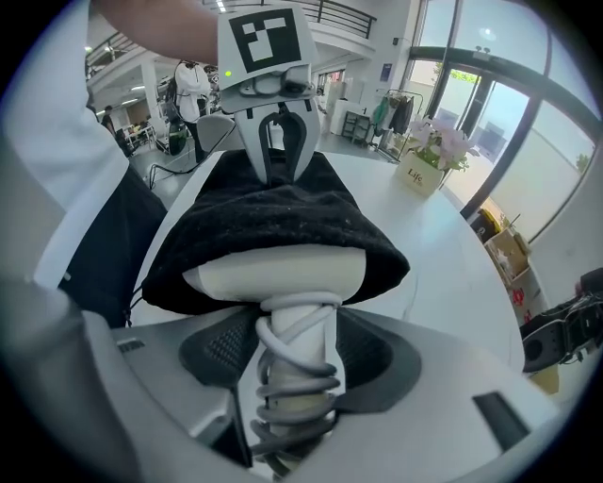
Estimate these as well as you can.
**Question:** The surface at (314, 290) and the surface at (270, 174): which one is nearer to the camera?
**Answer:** The surface at (314, 290)

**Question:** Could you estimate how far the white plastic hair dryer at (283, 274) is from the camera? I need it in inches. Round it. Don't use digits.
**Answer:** Three inches

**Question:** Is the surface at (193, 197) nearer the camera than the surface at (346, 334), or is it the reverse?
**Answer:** The surface at (346, 334)

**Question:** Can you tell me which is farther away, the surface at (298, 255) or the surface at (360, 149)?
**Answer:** The surface at (360, 149)

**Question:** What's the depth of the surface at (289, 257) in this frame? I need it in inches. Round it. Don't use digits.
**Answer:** Three inches

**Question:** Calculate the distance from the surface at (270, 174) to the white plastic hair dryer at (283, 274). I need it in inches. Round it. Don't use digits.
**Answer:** Six inches

